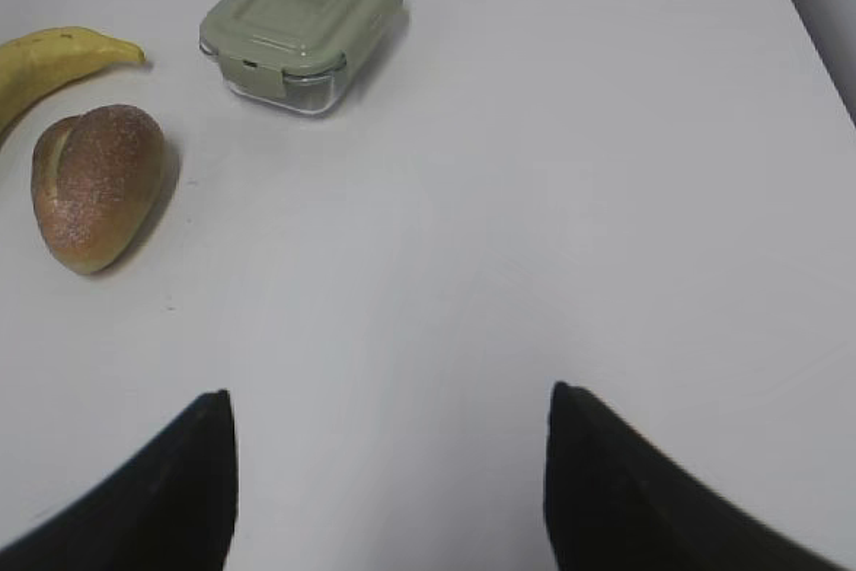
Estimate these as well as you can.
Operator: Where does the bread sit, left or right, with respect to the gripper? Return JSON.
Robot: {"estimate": "left"}
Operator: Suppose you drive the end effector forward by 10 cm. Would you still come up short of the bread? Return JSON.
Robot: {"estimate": true}
